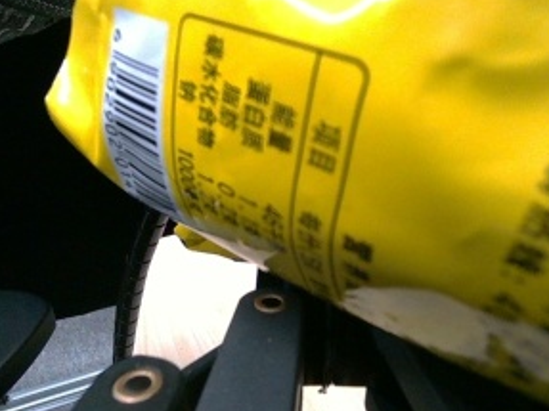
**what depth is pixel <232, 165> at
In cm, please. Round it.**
6 centimetres.

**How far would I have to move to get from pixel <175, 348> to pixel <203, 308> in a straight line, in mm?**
43 millimetres.

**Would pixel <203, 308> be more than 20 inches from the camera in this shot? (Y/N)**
N.

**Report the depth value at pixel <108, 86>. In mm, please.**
73 millimetres.

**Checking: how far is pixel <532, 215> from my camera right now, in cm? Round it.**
4 centimetres.

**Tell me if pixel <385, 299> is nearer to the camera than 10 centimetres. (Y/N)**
Y.

